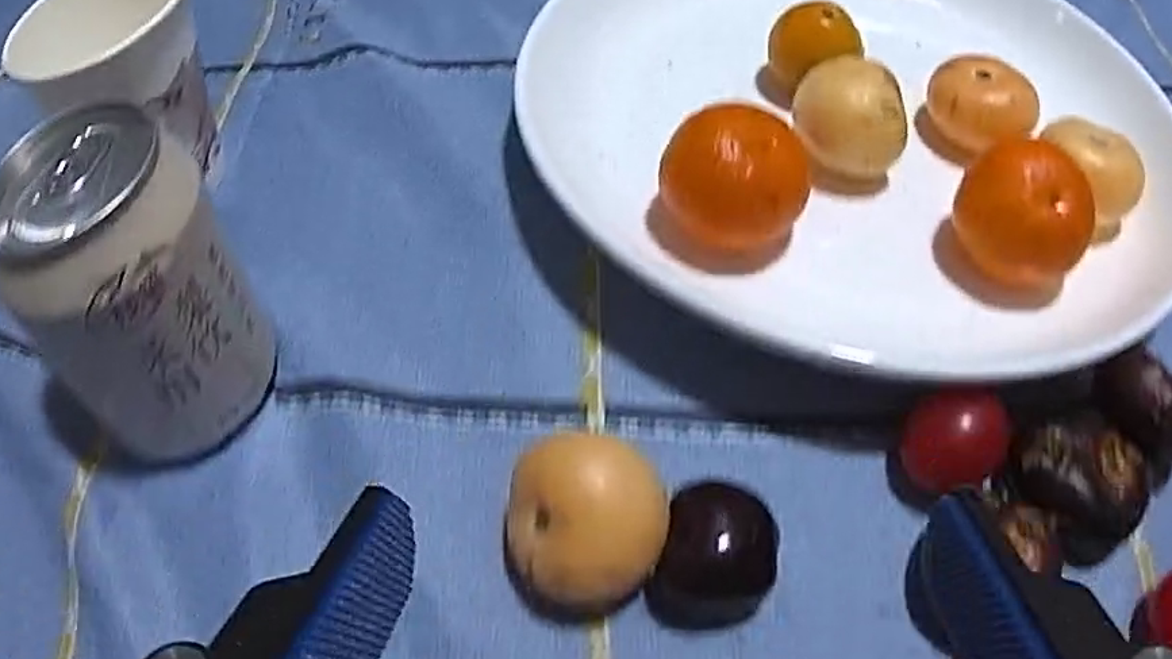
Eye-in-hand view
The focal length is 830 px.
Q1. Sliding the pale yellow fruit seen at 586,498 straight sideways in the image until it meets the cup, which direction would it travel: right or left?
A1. Left

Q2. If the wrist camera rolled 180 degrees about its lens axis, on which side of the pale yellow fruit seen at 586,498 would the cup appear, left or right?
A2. Right

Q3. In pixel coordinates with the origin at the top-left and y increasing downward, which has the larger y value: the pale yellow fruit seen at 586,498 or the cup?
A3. The pale yellow fruit

